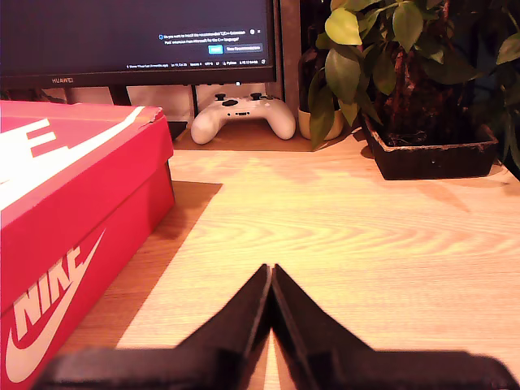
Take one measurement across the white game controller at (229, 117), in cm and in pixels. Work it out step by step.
Actual size ≈ 14.5 cm
Edges: (194, 120), (291, 114)
Size in pixels = sqrt((291 - 194)^2 + (120 - 114)^2) = 97 px
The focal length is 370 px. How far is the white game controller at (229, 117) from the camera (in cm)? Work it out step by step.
Distance from the camera = focal length * actual size / size in pixels = 370 * 14.5 / 97 = 55.3 cm
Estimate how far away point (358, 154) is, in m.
0.491
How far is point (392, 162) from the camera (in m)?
0.413
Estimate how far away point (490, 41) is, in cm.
36.4
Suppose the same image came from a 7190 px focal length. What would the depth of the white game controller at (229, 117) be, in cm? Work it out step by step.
Distance from the camera = focal length * actual size / size in pixels = 7190 * 14.5 / 97 = 1074.8 cm
